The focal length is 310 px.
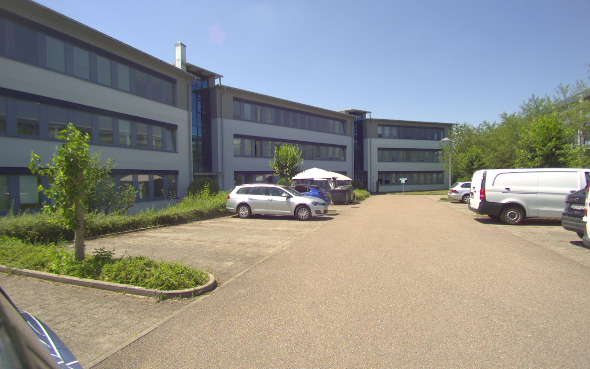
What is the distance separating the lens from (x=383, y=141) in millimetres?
42660

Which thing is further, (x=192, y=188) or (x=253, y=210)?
(x=192, y=188)

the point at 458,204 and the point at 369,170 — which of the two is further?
the point at 369,170

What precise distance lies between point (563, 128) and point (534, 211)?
4153mm

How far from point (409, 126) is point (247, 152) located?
27.0 meters

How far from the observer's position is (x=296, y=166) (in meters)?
15.5

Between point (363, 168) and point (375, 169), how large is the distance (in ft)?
5.39

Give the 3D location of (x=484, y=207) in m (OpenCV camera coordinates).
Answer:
(6.68, 0.81, 10.57)

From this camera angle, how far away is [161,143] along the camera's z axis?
2111cm

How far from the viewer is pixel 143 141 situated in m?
21.4

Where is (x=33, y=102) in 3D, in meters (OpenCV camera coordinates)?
(-11.61, -3.56, 13.88)

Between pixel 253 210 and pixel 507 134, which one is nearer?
pixel 253 210

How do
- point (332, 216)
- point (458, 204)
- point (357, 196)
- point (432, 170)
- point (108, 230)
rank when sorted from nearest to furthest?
point (108, 230) → point (332, 216) → point (458, 204) → point (357, 196) → point (432, 170)

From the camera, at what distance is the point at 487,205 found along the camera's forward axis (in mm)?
10518

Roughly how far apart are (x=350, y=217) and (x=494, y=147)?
24.1 meters

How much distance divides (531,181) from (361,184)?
27015 millimetres

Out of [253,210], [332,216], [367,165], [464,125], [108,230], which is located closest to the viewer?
[108,230]

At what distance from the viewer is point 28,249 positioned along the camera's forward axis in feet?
18.7

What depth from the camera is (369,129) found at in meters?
41.8

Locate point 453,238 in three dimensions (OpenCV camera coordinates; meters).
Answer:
(4.18, 1.36, 7.87)

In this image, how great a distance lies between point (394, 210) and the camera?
1609 centimetres

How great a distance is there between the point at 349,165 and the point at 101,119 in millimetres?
28979

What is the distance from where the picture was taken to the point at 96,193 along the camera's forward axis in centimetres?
1008
